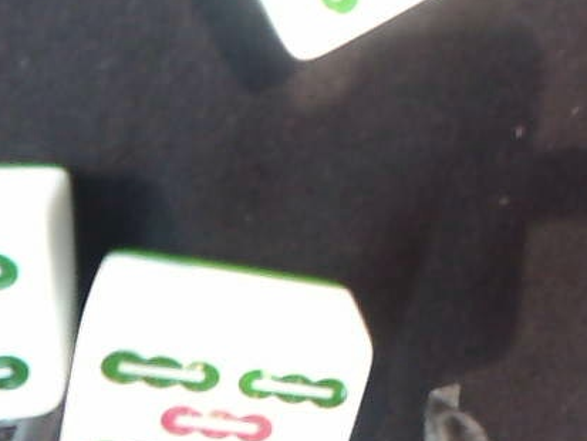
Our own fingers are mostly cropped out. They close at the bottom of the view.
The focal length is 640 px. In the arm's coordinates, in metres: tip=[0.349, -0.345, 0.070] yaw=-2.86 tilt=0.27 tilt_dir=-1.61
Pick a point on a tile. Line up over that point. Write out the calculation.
Tile: at (211, 390)
Going straight down, the gripper lands at: (232, 391)
Gap right in the picture ≈ -0.003 m
Gap up in the picture ≈ 0.001 m
Picture right, in the arm's axes = (cos(yaw), sin(yaw)) = (cos(-2.86), sin(-2.86)) = (-0.961, -0.278)
Picture up, in the arm's axes = (-sin(yaw), cos(yaw)) = (0.278, -0.961)
Move = gap right × picture right + gap up × picture up = -0.003 × (-0.961, -0.278) + 0.001 × (0.278, -0.961) = (0.003, 0.000) m
Target = tip + move = (0.349, -0.345) + (0.003, 0.000) = (0.352, -0.345) m
Length of the move = √(0.003² + 0.000²) = 0.003 m
Lined up before the move (within 0.02 m)? 0.003 < 0.02, so yes
